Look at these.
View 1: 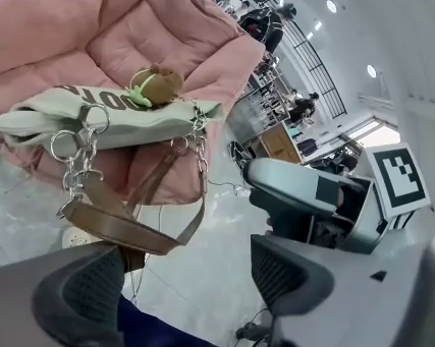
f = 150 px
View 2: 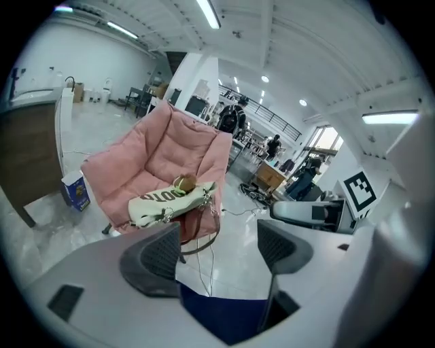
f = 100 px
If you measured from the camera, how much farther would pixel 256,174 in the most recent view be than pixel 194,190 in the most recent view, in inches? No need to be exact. 76
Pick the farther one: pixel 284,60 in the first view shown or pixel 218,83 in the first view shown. pixel 284,60 in the first view shown
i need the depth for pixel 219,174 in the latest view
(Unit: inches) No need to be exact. 24
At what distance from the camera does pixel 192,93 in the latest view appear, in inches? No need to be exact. 95
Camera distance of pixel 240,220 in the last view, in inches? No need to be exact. 52
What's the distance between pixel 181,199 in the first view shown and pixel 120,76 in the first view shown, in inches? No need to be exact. 18
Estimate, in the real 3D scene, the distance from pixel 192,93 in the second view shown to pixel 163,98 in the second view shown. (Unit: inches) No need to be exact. 39
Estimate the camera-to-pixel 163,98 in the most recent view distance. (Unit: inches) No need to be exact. 101
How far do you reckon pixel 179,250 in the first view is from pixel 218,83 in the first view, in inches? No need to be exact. 34
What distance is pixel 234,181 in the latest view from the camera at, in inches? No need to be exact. 91
